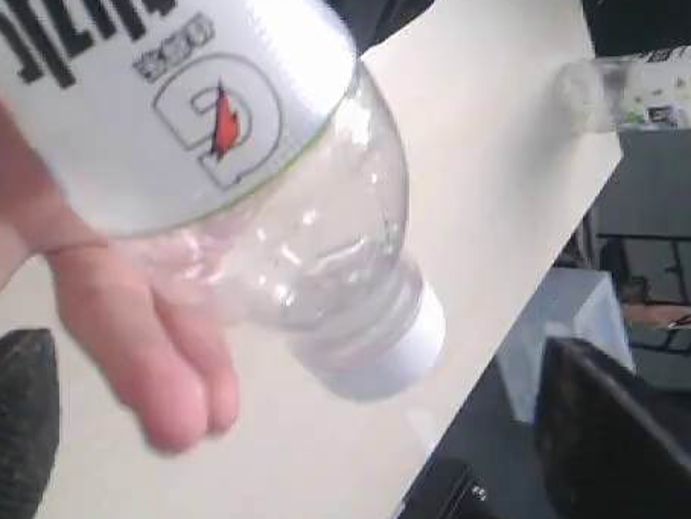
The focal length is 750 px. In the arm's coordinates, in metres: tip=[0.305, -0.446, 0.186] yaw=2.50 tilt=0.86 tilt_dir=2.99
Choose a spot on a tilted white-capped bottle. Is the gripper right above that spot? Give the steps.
Tilted white-capped bottle: pixel (168, 55)
Spot straight below the gripper: (130, 341)
Gap right in the image ~ -0.022 m, after correcting for the viewing angle (in raw pixels, the point is right of the landing spot)
Gap up in the image ~ 0.051 m
Image right, in the arm's axes = (cos(yaw), sin(yaw)) = (cos(2.50), sin(2.50)) = (-0.801, 0.598)
Image up, in the arm's axes = (-sin(yaw), cos(yaw)) = (-0.598, -0.801)
Move = gap right * image right + gap up * image up = -0.022 * (-0.801, 0.598) + 0.051 * (-0.598, -0.801) = (-0.013, -0.054) m
New position = tip + move = (0.305, -0.446) + (-0.013, -0.054) = (0.292, -0.500) m
Distance to move = sqrt((-0.013)**2 + (-0.054)**2) = 0.056 m
Lined up (within 0.02 m)? 0.056 >= 0.02, so no
